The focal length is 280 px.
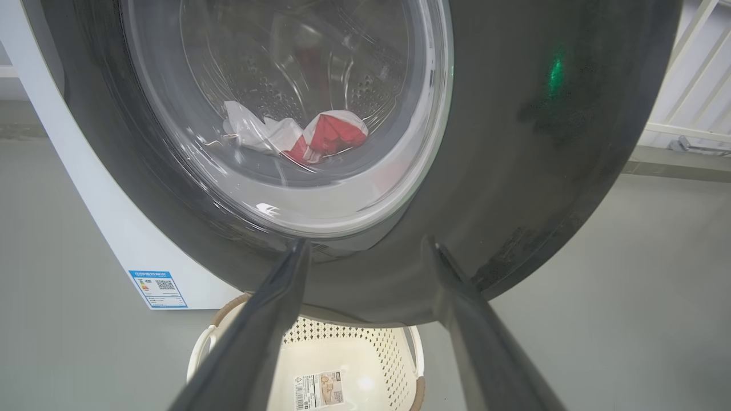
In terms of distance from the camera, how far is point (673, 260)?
2.637 ft

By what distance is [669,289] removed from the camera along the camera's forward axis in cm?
71.7

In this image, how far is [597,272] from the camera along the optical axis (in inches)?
29.43

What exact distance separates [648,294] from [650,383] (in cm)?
28.1

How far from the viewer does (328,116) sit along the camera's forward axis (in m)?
0.425

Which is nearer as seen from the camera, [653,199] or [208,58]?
[208,58]

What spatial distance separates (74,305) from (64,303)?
0.023m

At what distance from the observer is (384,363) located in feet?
1.589

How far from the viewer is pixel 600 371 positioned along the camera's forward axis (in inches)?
21.02

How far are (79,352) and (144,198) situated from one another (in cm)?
41.2

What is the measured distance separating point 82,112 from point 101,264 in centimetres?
55.4

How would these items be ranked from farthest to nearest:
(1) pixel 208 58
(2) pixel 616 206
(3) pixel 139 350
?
(2) pixel 616 206
(3) pixel 139 350
(1) pixel 208 58

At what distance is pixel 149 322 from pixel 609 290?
107.5 centimetres

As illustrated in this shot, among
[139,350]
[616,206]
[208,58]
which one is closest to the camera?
[208,58]

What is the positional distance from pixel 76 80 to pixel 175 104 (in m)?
0.093

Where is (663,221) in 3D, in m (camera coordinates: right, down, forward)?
(1.083, 0.078, 0.955)

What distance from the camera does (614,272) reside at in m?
0.753

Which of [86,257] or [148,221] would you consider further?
[86,257]

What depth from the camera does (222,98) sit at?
1.231ft

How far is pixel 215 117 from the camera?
381 millimetres

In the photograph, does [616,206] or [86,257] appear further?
[616,206]

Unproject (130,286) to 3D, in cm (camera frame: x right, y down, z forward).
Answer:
(-50.4, 19.1, 59.6)

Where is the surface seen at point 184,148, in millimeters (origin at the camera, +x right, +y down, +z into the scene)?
(-219, -62, 342)
